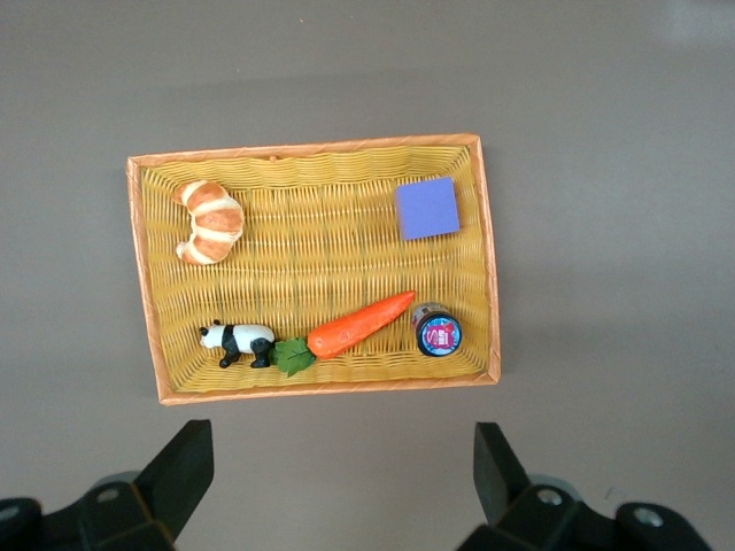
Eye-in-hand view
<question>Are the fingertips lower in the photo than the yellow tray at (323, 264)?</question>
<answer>Yes.</answer>
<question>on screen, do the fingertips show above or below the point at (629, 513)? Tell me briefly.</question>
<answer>In the image, the fingertips are above the point at (629, 513).</answer>
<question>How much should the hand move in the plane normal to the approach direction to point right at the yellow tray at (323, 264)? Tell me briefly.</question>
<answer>Go 5 centimetres to the left and 5 centimetres up.</answer>
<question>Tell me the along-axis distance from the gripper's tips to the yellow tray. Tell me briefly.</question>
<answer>It's 39 centimetres.</answer>
